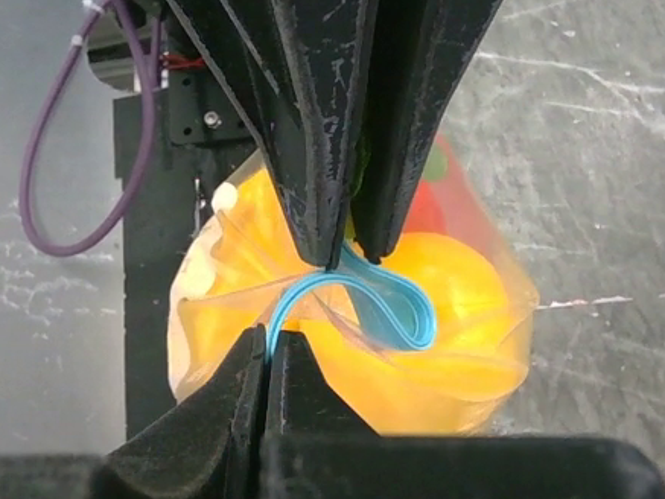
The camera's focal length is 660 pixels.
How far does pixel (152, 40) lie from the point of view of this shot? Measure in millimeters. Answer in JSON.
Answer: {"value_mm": 491}
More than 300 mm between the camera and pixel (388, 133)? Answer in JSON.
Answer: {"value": false}
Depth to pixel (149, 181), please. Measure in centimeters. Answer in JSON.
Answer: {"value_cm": 47.9}
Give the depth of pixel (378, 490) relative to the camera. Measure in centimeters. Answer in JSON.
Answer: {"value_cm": 3.2}
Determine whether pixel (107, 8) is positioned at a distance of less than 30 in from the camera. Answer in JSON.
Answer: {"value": true}
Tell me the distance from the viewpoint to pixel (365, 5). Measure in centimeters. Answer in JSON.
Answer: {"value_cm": 9.6}
